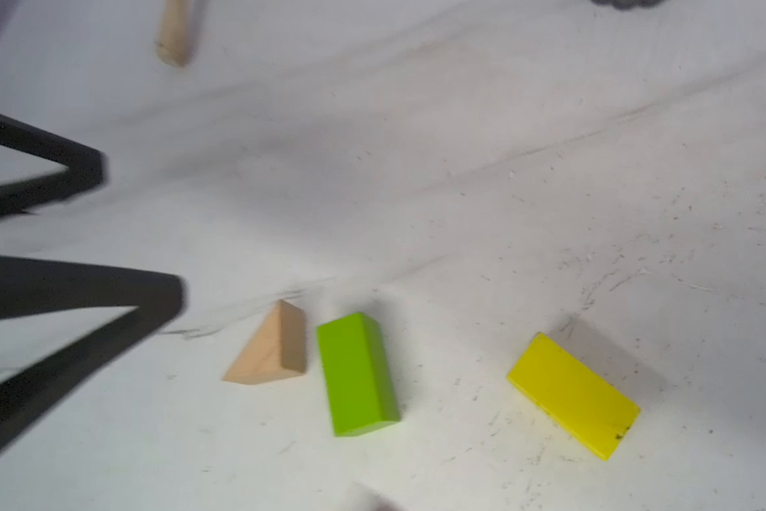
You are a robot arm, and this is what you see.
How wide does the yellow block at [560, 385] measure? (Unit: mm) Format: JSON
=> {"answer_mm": 29}
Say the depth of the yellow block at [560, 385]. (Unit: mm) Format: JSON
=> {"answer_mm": 223}
